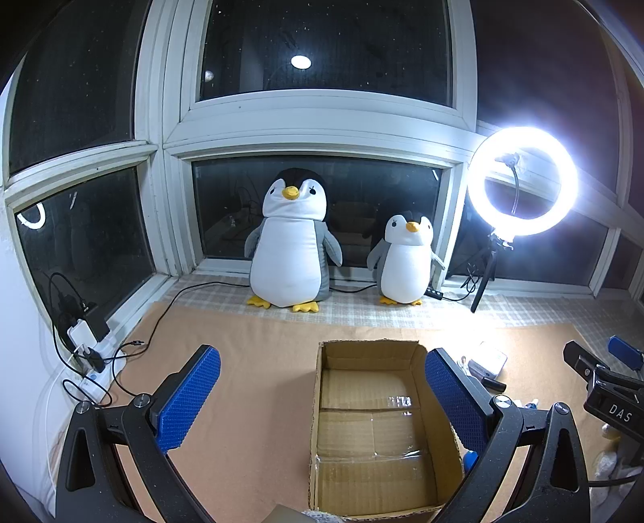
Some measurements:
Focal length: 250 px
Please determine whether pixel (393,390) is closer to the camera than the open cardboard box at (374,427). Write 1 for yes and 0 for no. 0
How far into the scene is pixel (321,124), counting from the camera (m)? 0.438 m
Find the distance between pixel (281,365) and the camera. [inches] 15.5 in
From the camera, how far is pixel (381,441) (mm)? 273 mm
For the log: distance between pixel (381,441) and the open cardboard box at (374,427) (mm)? 26 mm
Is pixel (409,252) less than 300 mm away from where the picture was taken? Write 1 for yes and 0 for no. 0
